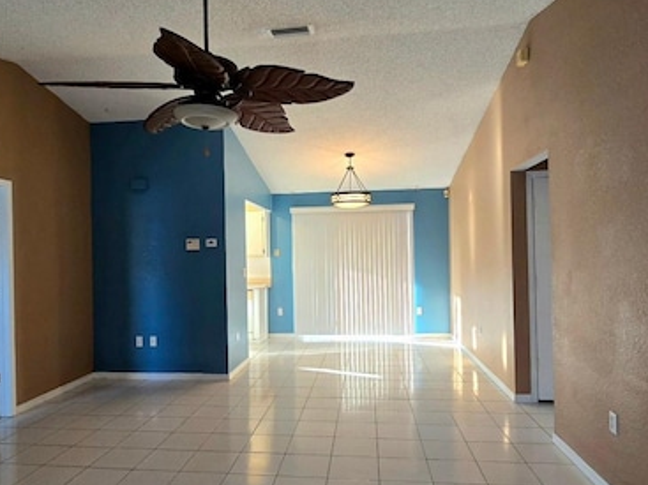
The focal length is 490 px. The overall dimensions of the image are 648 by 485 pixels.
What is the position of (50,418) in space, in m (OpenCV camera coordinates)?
(-2.26, 1.46, 3.97)

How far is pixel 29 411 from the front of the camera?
4.17 m

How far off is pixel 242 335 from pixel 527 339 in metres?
3.16

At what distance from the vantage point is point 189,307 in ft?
17.0

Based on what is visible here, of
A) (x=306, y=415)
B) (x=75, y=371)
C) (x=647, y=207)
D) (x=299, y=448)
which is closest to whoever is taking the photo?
(x=647, y=207)

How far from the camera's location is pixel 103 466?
303 centimetres

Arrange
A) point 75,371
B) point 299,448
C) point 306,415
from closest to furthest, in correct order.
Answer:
1. point 299,448
2. point 306,415
3. point 75,371

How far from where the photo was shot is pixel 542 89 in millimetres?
3337

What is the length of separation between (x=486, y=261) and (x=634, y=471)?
2840 millimetres

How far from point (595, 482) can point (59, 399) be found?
438 centimetres

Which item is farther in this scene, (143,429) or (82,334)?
(82,334)

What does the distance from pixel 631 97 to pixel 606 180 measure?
441 millimetres

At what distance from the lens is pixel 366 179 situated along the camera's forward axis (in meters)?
7.32

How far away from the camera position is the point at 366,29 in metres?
3.39

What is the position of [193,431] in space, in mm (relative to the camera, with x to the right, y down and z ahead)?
(-987, 1422, 3648)

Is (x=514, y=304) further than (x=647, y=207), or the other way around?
(x=514, y=304)

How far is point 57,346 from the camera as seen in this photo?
4.65 m

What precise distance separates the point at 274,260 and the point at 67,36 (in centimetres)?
510

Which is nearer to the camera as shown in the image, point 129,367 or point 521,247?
point 521,247

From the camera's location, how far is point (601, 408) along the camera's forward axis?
8.88 feet

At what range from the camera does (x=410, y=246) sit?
7.85m

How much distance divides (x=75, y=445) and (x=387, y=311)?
5.27 meters

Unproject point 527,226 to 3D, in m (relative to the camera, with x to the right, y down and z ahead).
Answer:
(1.70, -0.13, 4.12)
